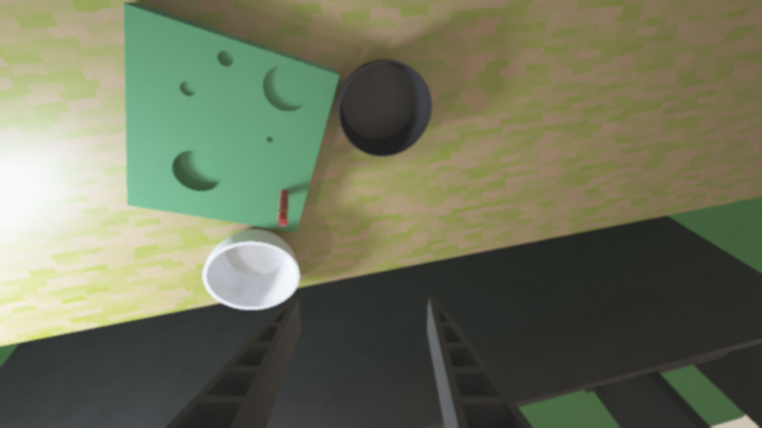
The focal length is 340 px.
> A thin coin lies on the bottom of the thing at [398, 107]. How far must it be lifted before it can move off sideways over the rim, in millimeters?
41
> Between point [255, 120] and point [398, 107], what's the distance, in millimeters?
171
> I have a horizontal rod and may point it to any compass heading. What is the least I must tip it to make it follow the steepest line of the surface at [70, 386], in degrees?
90
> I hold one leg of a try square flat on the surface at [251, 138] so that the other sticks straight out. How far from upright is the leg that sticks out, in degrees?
0
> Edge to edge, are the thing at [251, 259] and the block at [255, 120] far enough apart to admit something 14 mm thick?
no
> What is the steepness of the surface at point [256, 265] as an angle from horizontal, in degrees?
0
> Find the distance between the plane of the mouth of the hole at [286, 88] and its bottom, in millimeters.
5
